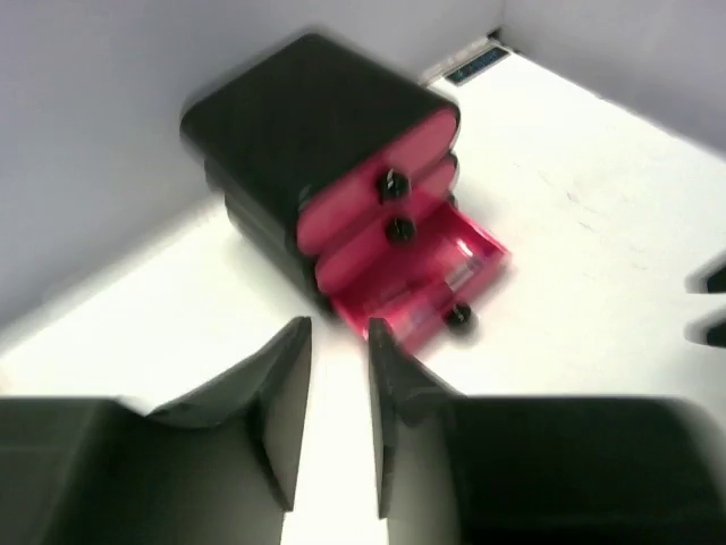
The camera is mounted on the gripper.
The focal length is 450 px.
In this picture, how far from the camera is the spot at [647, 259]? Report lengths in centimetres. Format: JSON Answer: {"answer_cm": 46.1}
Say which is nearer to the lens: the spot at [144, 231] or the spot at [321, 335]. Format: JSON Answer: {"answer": "spot at [321, 335]"}
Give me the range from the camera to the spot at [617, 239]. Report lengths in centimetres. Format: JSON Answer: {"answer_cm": 47.9}
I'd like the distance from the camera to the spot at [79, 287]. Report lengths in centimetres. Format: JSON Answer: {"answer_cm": 57.0}
